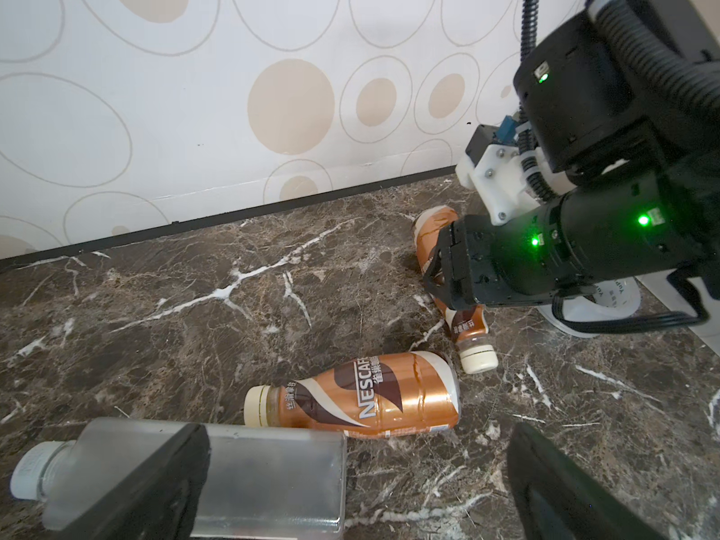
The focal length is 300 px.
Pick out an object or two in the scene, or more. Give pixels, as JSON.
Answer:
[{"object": "clear square bottle", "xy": [264, 471]}]

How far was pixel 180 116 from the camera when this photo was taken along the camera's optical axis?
0.313 meters

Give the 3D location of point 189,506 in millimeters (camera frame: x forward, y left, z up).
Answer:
(84, 48, -62)

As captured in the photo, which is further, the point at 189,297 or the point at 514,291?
the point at 189,297

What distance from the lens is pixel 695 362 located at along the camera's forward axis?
342 millimetres

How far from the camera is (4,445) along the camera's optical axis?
0.222 metres

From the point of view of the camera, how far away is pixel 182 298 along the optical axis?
307mm

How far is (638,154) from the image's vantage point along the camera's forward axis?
146 mm

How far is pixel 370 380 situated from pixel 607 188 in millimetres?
181

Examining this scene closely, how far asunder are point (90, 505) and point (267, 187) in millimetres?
337

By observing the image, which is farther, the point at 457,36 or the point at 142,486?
the point at 457,36

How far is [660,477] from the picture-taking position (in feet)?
0.883

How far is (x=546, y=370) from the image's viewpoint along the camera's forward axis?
315mm

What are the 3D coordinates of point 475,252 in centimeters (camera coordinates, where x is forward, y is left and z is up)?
(22.5, -8.6, 1.2)

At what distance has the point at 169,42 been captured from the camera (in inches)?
10.53

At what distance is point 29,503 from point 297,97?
39.9cm

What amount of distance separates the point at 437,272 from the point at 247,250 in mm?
216

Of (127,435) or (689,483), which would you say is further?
(689,483)
